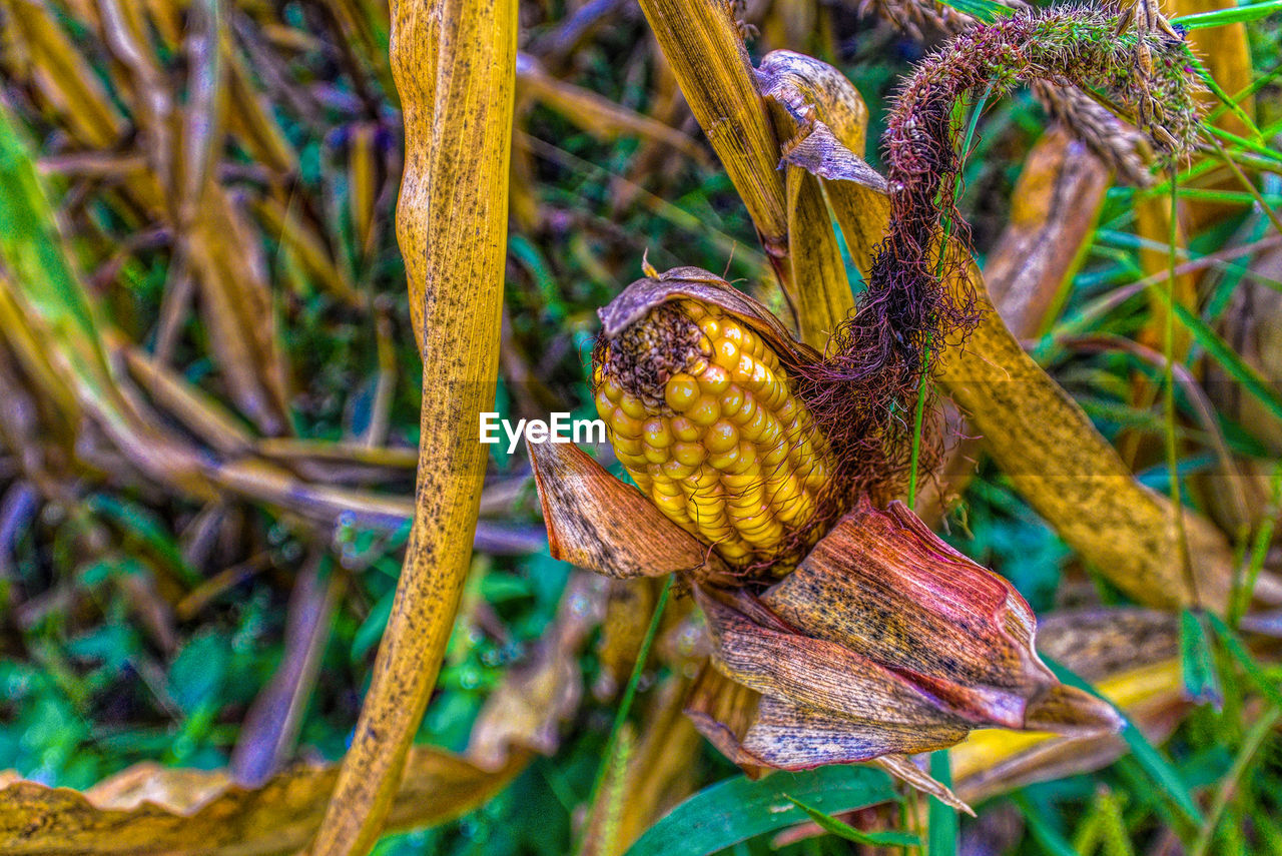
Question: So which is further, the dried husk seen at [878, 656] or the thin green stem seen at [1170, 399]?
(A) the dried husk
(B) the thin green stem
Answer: (B)

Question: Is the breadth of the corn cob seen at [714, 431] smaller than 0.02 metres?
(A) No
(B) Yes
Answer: (A)

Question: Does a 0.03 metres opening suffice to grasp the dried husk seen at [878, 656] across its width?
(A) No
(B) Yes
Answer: (A)

